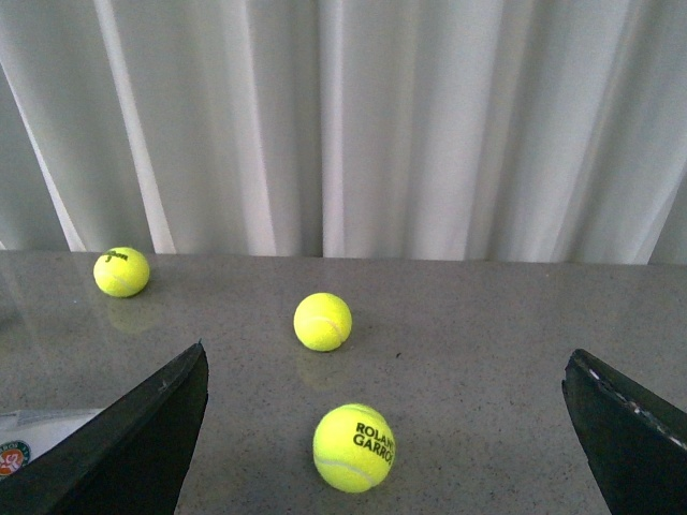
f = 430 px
Prompt: Where is the can @ (31, 439) vertically relative to where my hand is pointing, in the wrist camera image?
Response: down: 27.0 centimetres

Prompt: Where's the can @ (31, 439) relative to the claw, left or right?
Response: left

Prompt: Is the can @ (31, 439) beyond where the jaws end up after a 40 centimetres advance along their pointing direction? Answer yes or no.
Response: no

